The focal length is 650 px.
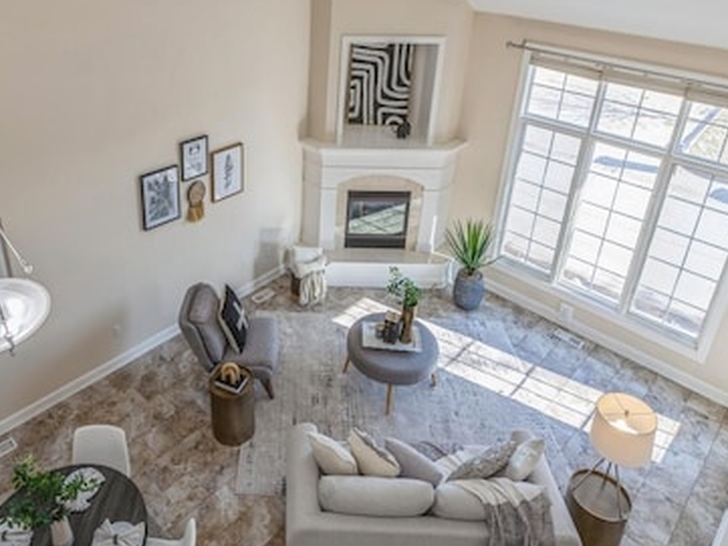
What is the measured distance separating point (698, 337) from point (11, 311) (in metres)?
6.17

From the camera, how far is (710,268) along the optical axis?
6465 millimetres

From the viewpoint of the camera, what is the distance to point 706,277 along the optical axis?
6513mm

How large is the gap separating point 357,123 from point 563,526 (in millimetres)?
4828

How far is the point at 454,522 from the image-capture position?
4.34 m

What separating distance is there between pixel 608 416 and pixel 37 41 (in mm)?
4569

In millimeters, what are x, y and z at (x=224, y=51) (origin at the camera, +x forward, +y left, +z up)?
(5791, 1295, 2061)

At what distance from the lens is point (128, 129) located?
5.23m

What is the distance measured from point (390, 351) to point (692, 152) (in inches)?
126

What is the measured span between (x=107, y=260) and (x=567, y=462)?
167 inches

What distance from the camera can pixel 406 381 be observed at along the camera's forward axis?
5918 mm

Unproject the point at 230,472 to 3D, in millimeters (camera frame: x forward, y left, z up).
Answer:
(5295, 1089, -1587)

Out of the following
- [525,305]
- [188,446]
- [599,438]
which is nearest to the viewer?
[599,438]

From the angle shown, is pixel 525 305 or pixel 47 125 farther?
pixel 525 305

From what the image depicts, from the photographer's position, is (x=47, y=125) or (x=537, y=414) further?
(x=537, y=414)

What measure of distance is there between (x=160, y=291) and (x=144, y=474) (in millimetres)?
1815

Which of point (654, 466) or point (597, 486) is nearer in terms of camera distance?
point (597, 486)

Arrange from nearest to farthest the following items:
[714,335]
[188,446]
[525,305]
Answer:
[188,446] < [714,335] < [525,305]

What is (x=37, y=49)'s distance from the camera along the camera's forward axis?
4.33 m

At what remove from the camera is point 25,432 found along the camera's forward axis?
5.40 m

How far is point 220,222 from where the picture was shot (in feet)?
21.7

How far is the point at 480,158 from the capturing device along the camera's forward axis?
7.55m

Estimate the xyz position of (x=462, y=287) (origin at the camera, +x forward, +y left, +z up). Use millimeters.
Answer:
(7481, -1043, -130)
